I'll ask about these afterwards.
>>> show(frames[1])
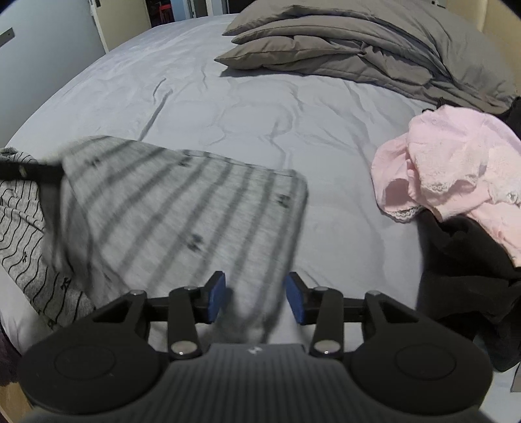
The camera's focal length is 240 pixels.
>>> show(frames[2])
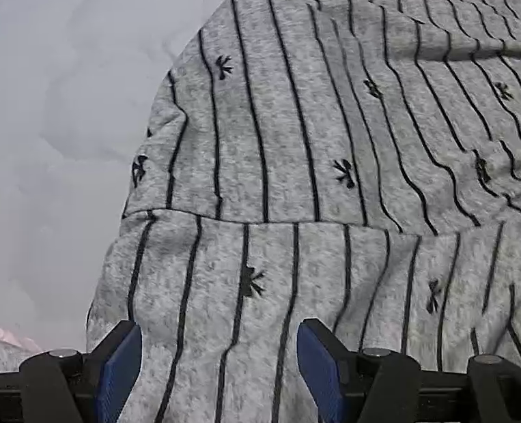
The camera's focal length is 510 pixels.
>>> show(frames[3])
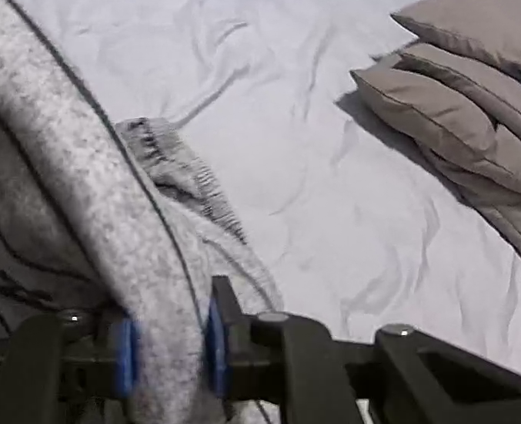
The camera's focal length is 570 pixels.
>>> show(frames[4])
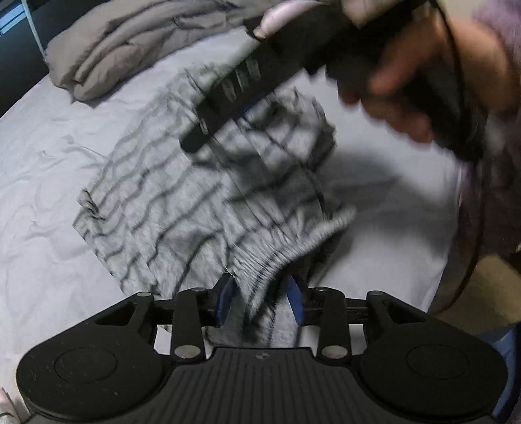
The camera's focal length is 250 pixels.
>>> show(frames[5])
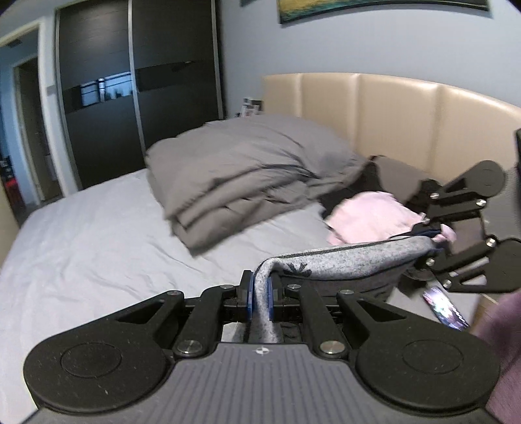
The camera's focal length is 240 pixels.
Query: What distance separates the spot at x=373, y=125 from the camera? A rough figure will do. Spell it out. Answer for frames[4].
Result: Three hundred twenty-one millimetres
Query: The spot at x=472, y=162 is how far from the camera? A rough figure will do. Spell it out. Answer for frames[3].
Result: Six hundred twenty-one millimetres
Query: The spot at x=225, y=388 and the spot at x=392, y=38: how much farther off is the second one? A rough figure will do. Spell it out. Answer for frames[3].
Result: Seven hundred forty-eight millimetres
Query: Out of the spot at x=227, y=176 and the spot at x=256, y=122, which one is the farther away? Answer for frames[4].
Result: The spot at x=256, y=122
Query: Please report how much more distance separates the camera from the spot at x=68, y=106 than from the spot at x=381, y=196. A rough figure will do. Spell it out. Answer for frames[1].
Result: Two hundred eighty-two millimetres
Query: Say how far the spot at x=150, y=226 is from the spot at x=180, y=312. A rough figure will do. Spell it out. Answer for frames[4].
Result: One hundred eighteen millimetres
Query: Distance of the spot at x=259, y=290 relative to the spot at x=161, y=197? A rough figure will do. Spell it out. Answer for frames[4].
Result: One hundred six millimetres
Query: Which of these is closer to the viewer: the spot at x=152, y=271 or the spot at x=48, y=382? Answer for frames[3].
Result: The spot at x=48, y=382
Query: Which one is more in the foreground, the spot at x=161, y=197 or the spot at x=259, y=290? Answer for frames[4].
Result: The spot at x=259, y=290
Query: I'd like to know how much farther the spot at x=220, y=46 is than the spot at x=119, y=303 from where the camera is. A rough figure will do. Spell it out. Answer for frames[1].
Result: Five hundred seventy-one millimetres
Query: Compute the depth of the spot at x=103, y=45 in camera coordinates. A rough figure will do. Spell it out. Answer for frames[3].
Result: Five hundred fifty-four millimetres
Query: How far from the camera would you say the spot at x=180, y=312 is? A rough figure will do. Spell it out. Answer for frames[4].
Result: Eighty millimetres
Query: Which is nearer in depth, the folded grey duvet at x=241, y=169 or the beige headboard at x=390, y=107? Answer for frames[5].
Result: The folded grey duvet
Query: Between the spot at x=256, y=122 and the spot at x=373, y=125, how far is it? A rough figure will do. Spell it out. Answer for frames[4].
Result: One hundred ninety-nine millimetres
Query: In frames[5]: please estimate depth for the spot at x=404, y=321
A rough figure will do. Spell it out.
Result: Sixty-five millimetres
